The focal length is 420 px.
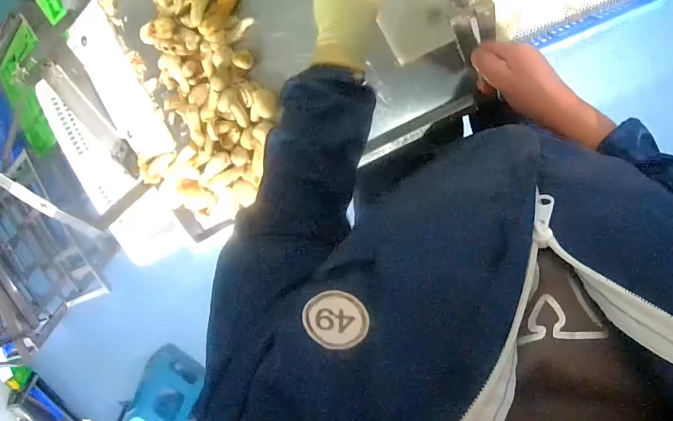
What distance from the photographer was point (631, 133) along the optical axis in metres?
0.306

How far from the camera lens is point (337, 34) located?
398mm

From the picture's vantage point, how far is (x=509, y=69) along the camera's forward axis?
367 millimetres

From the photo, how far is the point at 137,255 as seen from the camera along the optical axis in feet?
3.732

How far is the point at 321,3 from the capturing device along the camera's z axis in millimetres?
417

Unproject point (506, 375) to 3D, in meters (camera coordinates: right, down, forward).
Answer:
(0.060, 0.063, 0.137)

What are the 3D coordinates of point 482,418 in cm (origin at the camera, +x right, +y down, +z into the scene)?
(4.8, 7.6, 12.9)

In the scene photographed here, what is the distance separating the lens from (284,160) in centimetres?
37.5

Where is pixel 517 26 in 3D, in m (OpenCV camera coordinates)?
(0.318, -0.339, 0.650)

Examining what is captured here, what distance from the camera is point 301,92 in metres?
0.386

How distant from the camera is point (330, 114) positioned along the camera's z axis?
0.383m

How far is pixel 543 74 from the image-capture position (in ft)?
1.175
